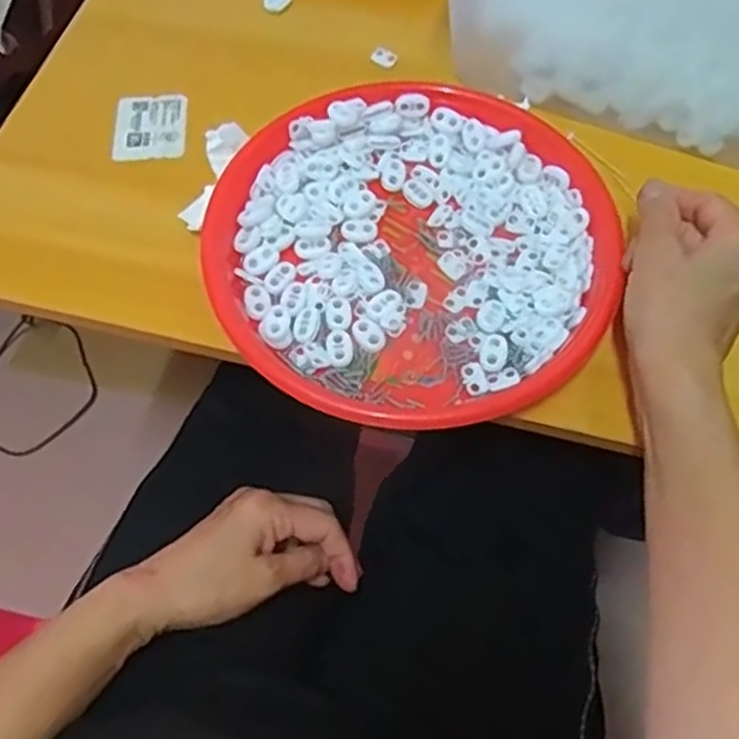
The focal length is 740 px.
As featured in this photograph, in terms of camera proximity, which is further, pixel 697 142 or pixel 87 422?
pixel 87 422

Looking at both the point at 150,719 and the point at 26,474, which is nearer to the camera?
the point at 150,719

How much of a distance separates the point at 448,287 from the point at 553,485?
159mm

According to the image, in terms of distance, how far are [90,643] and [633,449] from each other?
30.0 centimetres

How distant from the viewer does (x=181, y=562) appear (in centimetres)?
40.3

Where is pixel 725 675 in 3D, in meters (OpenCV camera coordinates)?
(0.144, 0.124, 0.298)

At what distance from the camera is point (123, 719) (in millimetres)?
403

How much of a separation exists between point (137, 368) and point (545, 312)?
667 millimetres

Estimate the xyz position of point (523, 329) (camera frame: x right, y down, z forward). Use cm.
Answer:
(8.7, -2.3, 41.7)

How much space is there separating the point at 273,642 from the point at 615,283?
0.978 feet

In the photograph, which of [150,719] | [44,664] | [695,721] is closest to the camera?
[695,721]

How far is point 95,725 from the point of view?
1.287 ft

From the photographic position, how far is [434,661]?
0.48 meters

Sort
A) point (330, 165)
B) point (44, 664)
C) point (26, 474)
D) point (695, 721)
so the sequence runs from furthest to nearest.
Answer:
point (26, 474) → point (330, 165) → point (44, 664) → point (695, 721)

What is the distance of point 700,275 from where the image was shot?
36.8 centimetres

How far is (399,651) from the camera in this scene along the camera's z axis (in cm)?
48.6

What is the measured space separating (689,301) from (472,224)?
142 mm

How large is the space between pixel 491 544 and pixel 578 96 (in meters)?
0.31

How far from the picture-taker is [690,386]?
34.7 centimetres

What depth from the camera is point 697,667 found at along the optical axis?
1.011ft

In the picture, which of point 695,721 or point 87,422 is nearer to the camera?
point 695,721

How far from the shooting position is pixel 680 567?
1.091 ft

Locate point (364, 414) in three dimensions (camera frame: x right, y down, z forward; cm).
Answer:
(-0.2, 2.4, 39.0)
